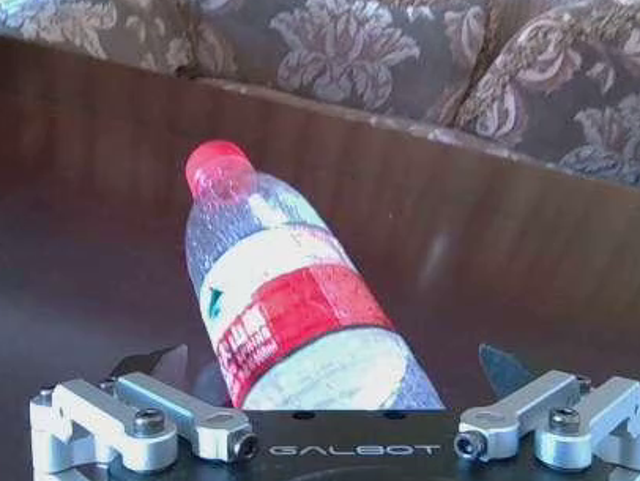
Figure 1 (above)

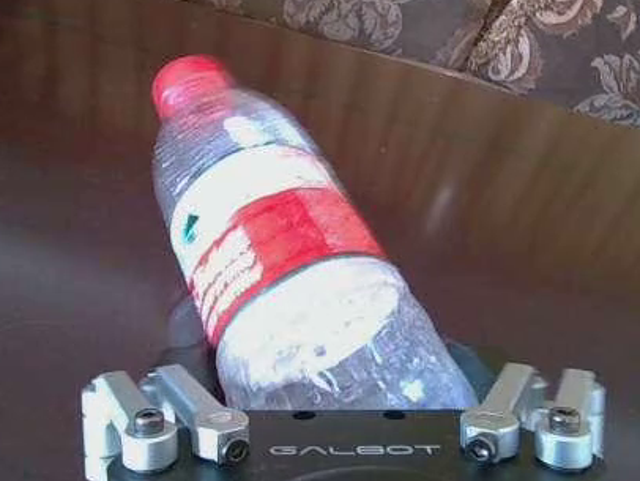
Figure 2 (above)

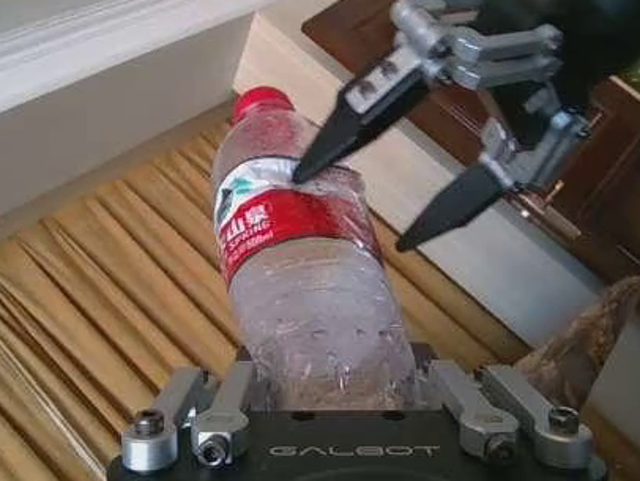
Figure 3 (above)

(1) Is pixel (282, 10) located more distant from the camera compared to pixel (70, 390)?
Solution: Yes.
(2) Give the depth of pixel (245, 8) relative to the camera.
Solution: ~2.45 m.
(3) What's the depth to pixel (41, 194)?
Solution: ~2.31 m.
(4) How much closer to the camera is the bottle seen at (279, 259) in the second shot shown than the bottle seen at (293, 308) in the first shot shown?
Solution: 0.03 m.
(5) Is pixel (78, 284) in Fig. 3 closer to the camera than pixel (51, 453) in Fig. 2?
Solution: No.
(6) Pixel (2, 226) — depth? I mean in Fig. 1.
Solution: ~0.30 m.
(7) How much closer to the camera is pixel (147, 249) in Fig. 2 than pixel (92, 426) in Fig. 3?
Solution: 1.89 m.
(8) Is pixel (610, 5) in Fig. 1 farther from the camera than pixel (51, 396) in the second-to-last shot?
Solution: Yes.
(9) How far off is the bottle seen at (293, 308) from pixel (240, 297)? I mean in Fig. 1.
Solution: ~0.02 m.
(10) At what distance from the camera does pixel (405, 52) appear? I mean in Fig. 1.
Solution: ~1.30 m.
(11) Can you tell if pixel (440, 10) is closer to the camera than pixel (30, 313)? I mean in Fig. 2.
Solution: No.
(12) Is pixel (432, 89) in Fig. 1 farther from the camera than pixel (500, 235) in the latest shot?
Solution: No.
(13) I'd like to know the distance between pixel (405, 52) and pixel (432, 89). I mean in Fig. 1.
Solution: ~0.10 m.
